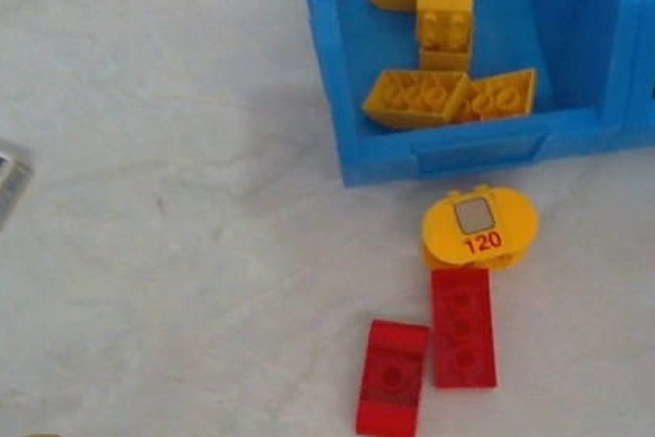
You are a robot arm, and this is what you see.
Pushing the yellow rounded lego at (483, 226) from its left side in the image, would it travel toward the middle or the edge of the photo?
The edge.
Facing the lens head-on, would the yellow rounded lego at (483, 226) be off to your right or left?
Left.
